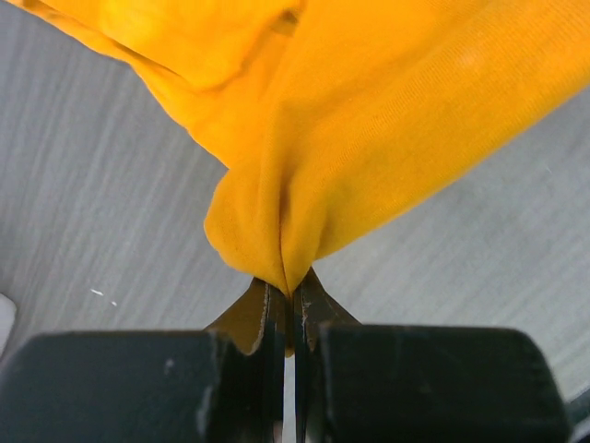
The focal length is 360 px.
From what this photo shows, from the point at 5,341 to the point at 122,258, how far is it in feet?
0.524

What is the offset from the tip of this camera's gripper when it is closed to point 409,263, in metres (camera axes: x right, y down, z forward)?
(0.080, 0.009, 0.094)

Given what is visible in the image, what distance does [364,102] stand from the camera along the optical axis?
0.429 ft

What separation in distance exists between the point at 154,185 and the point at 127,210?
0.033 meters

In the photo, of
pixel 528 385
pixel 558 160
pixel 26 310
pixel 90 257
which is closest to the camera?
pixel 528 385

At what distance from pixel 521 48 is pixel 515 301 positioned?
0.176m

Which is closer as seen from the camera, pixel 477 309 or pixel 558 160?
pixel 558 160

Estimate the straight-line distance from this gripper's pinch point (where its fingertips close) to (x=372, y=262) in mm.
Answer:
114

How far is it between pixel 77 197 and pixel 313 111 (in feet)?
0.760

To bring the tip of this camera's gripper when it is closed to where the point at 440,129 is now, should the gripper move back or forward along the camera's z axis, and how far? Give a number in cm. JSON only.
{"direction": "back", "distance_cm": 1.8}

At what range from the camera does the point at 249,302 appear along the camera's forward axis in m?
0.097

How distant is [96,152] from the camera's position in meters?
0.266

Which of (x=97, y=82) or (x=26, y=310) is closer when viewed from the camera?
(x=97, y=82)

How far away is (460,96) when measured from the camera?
12.6 cm

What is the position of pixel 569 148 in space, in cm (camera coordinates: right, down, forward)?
(15.5, -4.3, 20.3)

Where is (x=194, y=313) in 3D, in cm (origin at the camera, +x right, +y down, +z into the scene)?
(-8.3, 7.3, 29.3)

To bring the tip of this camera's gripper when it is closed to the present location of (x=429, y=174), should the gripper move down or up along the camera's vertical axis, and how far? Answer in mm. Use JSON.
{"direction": "up", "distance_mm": 37}

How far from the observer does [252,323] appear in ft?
0.270

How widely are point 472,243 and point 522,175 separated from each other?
0.162 ft

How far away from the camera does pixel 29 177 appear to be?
285 mm

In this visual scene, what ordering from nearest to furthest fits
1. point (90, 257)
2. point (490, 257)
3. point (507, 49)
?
point (507, 49)
point (490, 257)
point (90, 257)

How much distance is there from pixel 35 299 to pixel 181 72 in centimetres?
25.3

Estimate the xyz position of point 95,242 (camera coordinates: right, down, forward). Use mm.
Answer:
(-163, 15, 291)

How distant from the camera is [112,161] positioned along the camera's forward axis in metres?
0.266

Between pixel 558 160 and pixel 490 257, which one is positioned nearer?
pixel 558 160

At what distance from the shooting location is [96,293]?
1.011 ft

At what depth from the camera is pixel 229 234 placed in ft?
0.434
